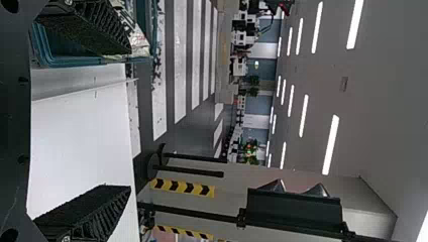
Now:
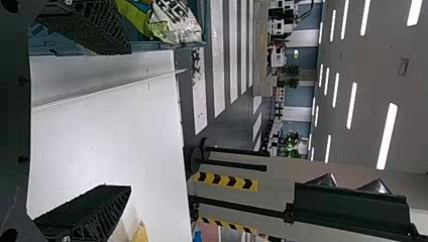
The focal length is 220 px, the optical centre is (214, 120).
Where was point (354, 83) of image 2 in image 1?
[306, 95]
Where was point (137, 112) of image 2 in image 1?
[82, 121]
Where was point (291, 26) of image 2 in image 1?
[252, 38]
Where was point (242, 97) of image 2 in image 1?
[204, 103]
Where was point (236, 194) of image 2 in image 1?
[193, 200]
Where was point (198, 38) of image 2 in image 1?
[145, 53]
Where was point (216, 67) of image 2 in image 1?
[178, 73]
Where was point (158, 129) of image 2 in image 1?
[106, 138]
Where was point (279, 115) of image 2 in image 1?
[239, 122]
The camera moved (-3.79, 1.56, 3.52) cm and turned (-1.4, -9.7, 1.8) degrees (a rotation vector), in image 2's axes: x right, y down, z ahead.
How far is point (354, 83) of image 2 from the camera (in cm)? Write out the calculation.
Same point in image 1: (306, 95)
Lens distortion: small
Corrected for the turn = (306, 95) rotated by (1.4, 9.7, -1.8) degrees = (353, 83)
Parallax in x = 353 - 354 = -1 px, too small to triangulate
Depth by eye ≈ 567.3 cm
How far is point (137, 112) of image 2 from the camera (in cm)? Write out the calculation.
Same point in image 1: (82, 121)
Lens distortion: small
Corrected for the turn = (82, 121) rotated by (1.4, 9.7, -1.8) degrees = (128, 119)
Parallax in x = 128 - 137 = -9 px, too small to triangulate
Depth by eye ≈ 52.4 cm
